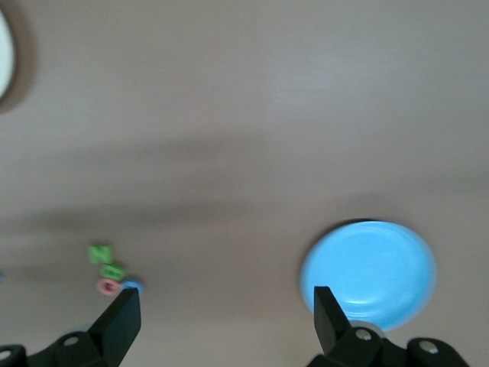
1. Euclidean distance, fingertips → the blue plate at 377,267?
It's 39 cm.
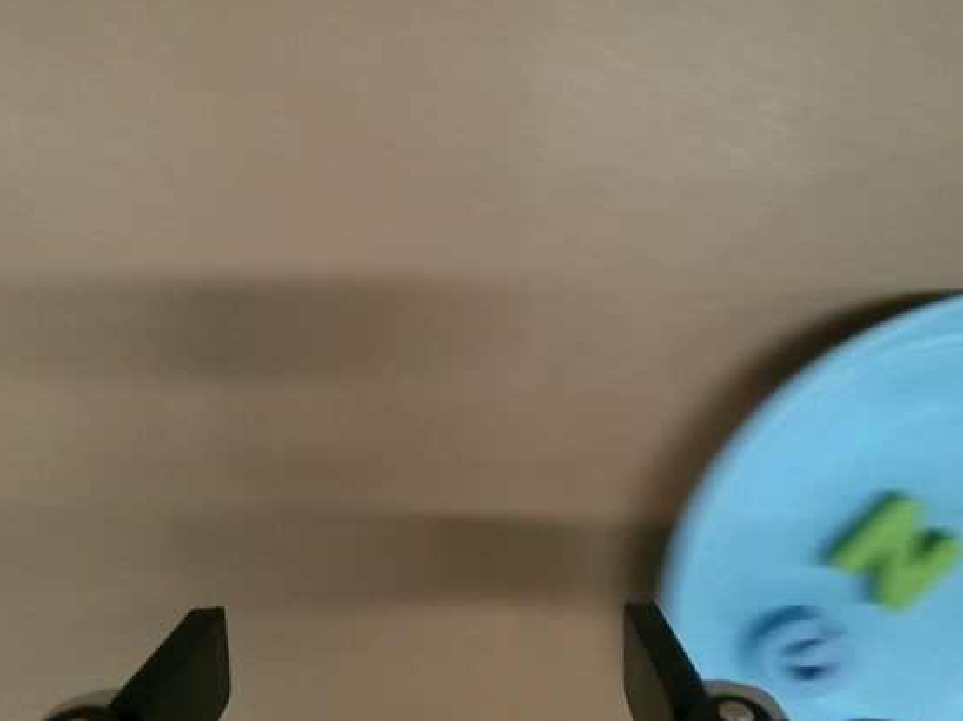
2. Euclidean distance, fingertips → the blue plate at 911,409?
It's 16 cm.
